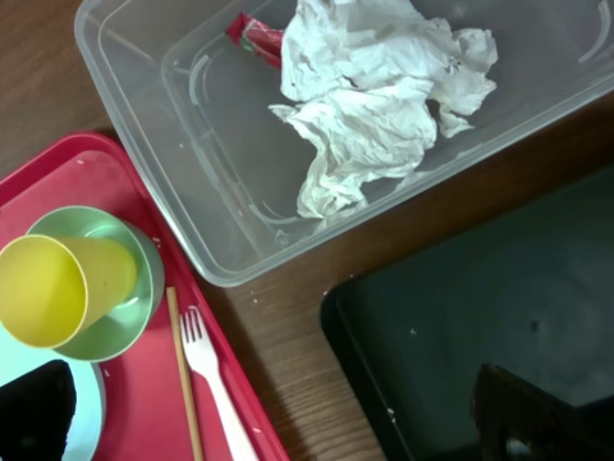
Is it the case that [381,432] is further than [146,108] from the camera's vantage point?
Yes

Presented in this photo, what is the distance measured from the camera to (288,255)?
8.93 inches

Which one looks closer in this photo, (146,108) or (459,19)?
(146,108)

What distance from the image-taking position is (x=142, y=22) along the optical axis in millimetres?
253

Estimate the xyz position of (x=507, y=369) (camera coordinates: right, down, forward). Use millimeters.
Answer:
(146, 102, 315)

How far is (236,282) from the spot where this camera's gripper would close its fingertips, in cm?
13.7

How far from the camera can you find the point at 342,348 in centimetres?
32.9

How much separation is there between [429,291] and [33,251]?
0.285m

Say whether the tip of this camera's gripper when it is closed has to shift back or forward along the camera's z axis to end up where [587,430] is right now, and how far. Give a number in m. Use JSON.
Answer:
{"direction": "back", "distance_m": 0.027}

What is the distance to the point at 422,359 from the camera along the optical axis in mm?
322

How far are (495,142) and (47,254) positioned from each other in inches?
11.80

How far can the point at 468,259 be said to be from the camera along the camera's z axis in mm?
312

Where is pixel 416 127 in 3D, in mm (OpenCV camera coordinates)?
(73, -69, 285)

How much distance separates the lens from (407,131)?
28.7 centimetres

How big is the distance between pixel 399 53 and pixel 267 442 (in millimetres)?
309

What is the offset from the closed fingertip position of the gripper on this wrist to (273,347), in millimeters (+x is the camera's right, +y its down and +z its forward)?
(-20, 61, 242)

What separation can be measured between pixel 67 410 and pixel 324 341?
25.7cm

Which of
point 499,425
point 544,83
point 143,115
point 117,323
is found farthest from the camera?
point 117,323

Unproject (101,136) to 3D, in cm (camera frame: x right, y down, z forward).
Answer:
(-16.6, -7.6, 32.2)

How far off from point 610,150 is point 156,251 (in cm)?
33.4

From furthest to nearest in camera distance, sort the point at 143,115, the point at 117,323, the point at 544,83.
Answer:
the point at 117,323 > the point at 544,83 > the point at 143,115

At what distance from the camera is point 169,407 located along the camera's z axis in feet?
1.143

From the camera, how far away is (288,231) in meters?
0.321

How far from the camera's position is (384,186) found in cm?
28.6

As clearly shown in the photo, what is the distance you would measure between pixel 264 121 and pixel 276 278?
124 millimetres

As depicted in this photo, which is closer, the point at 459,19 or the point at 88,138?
the point at 459,19

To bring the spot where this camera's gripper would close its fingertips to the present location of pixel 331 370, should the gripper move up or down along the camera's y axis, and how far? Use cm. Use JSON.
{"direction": "down", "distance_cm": 7.7}
